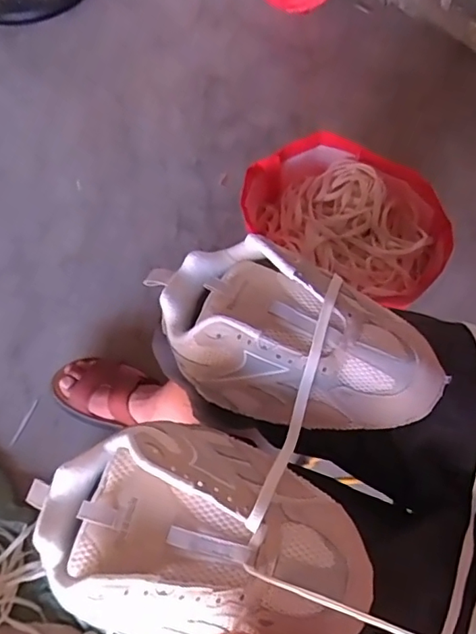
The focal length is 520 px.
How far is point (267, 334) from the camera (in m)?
0.388
